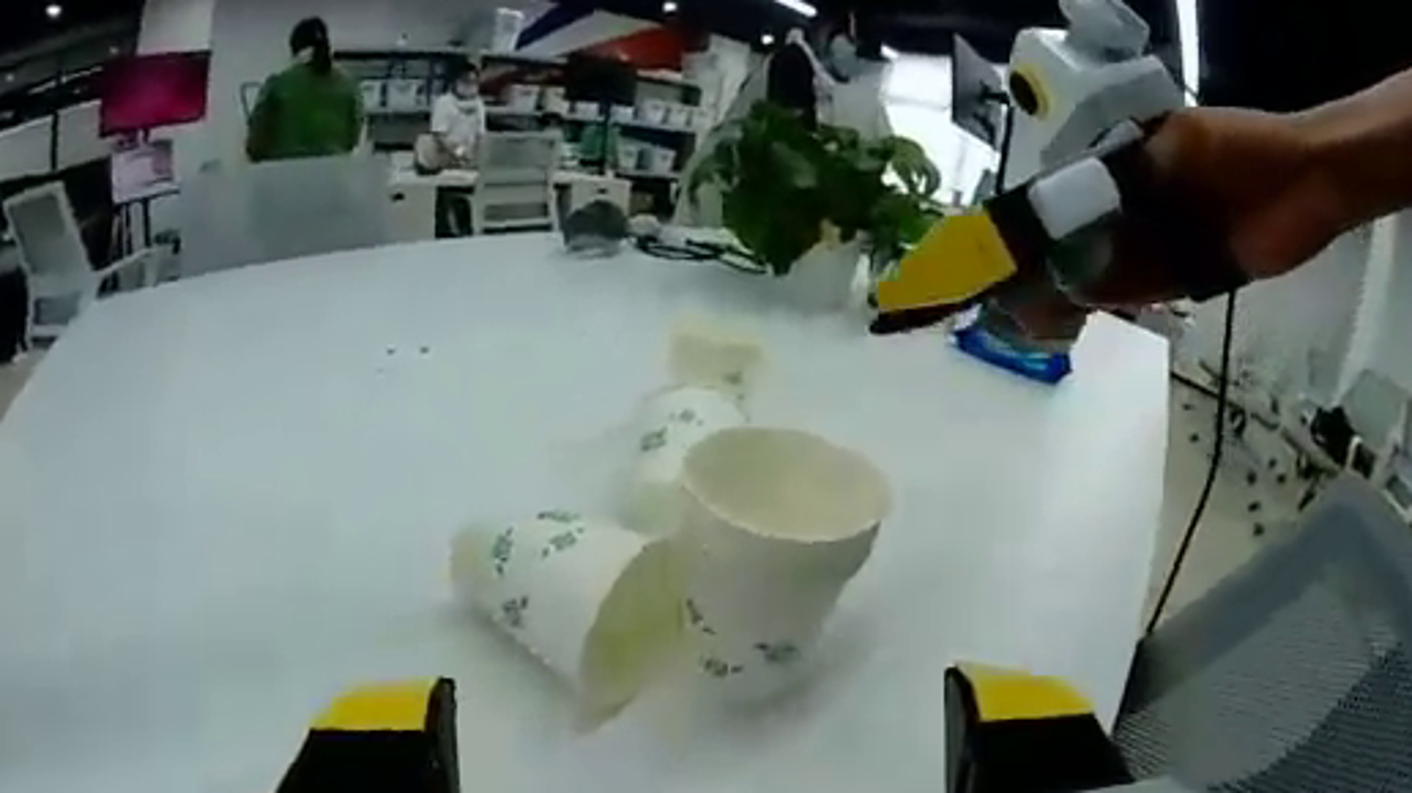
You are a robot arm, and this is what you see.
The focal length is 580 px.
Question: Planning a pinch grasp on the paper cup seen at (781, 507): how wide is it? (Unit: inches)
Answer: 2.2 inches

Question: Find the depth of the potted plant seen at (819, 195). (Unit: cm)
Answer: 74.3 centimeters

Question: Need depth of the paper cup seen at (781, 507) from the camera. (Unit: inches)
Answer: 8.7 inches

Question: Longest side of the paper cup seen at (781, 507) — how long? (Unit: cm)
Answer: 10.2 centimeters

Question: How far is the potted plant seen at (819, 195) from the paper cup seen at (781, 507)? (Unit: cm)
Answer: 63.5 centimeters

